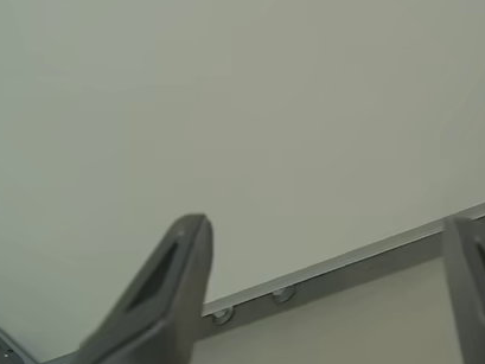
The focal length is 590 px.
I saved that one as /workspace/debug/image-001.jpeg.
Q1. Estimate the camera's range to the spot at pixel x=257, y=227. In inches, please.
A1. 29.9

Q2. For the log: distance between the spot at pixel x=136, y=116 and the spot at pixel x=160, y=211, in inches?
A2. 5.3

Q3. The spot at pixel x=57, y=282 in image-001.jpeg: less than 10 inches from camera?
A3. No

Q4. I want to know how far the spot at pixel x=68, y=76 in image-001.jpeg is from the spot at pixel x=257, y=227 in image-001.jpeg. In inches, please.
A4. 11.5

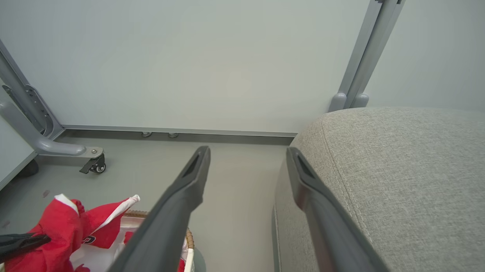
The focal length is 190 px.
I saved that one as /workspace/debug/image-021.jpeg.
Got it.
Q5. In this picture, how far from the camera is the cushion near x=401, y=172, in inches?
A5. 7.7

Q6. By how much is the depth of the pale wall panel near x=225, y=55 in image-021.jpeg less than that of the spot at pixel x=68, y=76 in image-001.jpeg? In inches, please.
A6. 6.5

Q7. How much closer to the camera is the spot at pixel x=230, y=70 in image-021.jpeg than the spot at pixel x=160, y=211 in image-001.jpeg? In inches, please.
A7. 9.1

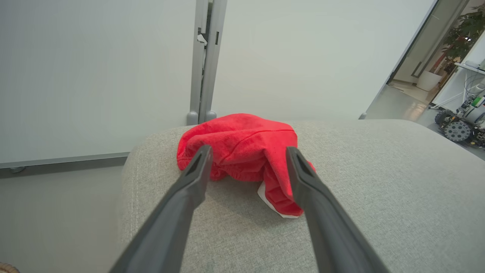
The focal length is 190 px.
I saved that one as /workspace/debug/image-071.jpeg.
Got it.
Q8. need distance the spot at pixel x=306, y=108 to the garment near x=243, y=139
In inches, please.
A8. 31.4

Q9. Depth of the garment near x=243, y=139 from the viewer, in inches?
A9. 7.2

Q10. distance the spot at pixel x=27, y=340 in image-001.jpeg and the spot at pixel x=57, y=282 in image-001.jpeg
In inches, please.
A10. 5.4

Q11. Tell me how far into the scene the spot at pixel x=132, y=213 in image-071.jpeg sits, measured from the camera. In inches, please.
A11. 9.4

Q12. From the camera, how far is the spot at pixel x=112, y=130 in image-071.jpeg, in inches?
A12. 23.4

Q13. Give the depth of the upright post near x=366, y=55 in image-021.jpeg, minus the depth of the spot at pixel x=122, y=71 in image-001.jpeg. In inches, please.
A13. -6.5

